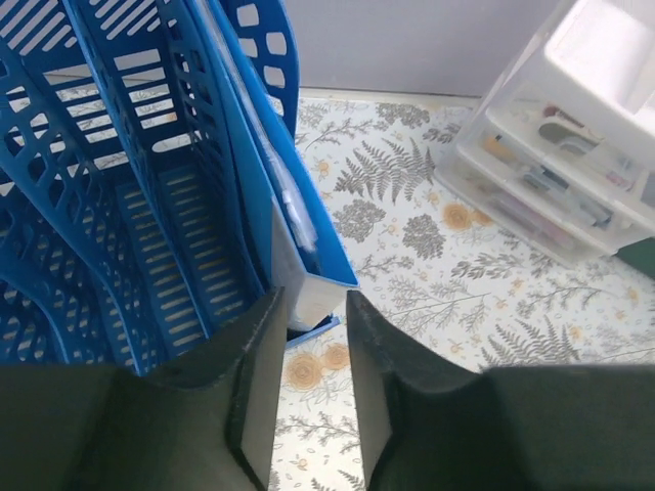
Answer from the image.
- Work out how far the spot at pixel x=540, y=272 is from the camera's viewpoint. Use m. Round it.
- The range from the camera to the spot at pixel x=540, y=272 is 0.54 m.
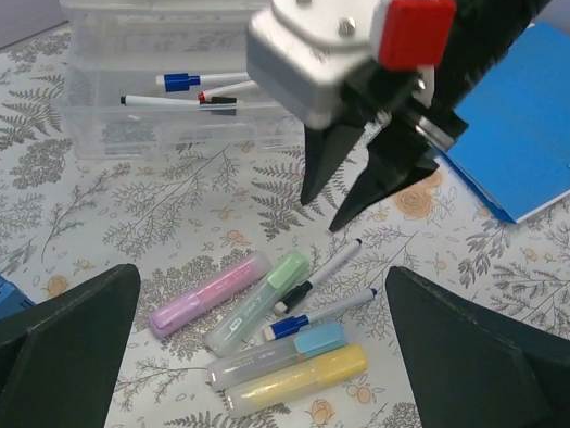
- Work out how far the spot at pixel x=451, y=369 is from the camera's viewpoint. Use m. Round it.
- The range from the camera to the spot at pixel x=451, y=369 is 0.10 m.
